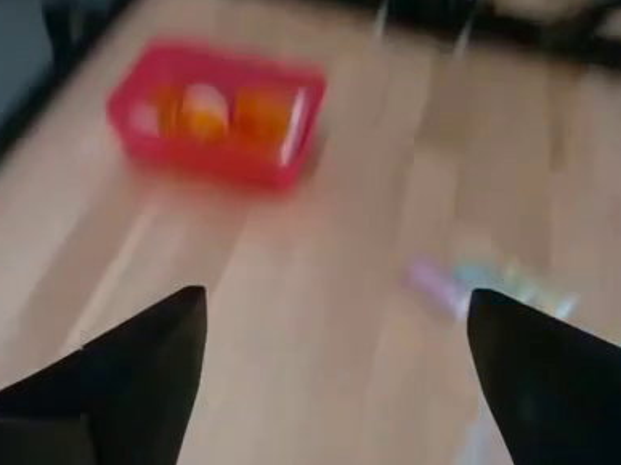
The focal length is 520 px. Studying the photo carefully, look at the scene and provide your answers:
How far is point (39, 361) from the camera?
383mm

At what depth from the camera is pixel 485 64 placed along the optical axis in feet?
2.147

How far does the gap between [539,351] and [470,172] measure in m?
0.491

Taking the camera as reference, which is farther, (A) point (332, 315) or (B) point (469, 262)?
(B) point (469, 262)

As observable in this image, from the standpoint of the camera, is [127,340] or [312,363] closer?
[127,340]

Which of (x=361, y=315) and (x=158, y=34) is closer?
(x=361, y=315)

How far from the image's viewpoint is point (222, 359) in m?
0.402

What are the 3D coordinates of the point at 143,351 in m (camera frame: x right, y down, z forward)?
(-0.025, 0.018, 0.075)

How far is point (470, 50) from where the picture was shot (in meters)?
0.666

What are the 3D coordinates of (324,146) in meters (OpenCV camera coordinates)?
(0.014, -0.089, 0.542)

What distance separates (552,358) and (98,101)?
1.837 ft

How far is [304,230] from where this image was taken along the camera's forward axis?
0.480 metres

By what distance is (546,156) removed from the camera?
573 mm

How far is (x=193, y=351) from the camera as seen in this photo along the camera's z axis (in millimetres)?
99

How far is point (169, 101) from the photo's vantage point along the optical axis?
0.504 m

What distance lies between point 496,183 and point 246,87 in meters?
0.278

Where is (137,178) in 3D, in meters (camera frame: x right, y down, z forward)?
(-0.167, -0.052, 0.492)

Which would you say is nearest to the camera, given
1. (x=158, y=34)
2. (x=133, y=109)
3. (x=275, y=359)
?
(x=275, y=359)

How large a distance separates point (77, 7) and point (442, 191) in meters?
0.468

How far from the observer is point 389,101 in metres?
0.593

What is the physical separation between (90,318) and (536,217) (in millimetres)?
423

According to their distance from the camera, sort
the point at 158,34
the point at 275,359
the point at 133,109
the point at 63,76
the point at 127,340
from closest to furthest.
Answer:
the point at 127,340 → the point at 275,359 → the point at 133,109 → the point at 63,76 → the point at 158,34

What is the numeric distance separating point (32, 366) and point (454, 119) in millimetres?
482
